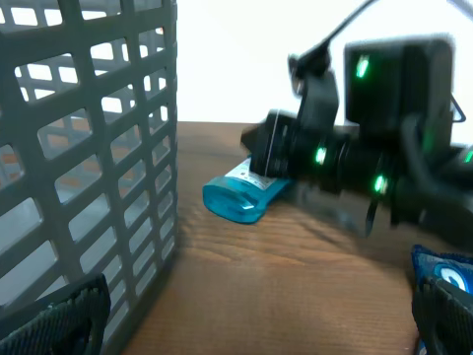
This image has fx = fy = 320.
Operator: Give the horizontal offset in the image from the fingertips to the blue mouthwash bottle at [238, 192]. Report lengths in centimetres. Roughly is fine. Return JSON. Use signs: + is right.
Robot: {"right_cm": -2}
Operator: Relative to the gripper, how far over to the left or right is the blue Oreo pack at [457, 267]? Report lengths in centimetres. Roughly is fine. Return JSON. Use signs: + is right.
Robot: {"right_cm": 18}
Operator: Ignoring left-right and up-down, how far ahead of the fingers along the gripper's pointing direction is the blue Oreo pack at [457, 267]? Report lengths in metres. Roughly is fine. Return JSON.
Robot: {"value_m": 0.15}
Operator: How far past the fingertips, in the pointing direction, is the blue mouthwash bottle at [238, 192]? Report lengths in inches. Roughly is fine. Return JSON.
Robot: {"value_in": 9}
